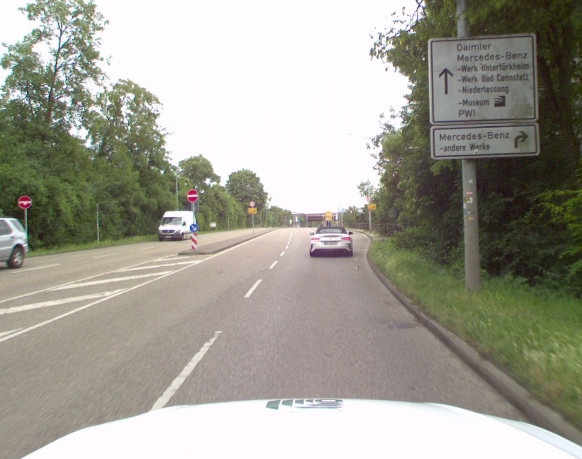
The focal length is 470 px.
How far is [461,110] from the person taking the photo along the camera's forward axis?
337 inches

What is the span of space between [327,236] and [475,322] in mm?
13632

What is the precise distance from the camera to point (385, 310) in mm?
7886

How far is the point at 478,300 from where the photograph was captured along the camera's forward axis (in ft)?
23.2

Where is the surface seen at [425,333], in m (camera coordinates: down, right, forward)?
(1.38, 1.82, 6.35)

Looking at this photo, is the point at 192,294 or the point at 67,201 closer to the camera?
the point at 192,294

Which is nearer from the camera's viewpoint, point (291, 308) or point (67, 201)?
point (291, 308)

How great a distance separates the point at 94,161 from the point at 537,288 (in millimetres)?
36910

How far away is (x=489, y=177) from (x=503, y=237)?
3.60 m

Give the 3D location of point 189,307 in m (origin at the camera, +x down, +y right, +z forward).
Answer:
(1.34, -1.76, 8.25)

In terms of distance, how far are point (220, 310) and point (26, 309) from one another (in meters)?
3.41

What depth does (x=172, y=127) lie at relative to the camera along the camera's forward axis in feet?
162

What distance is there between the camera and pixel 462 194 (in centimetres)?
1286

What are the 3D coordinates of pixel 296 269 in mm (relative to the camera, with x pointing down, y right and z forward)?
(1176, 191, 14055)

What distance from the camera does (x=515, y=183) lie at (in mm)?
11764

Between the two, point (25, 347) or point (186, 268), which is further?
point (186, 268)

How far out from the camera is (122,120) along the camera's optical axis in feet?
137

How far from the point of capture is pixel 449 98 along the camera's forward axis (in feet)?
28.2

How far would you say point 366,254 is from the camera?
18809mm

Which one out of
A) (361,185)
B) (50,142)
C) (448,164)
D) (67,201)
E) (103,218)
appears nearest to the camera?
(448,164)

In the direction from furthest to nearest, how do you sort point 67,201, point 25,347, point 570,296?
point 67,201, point 570,296, point 25,347

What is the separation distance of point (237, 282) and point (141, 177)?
3512cm

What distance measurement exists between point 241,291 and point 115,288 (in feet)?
9.56
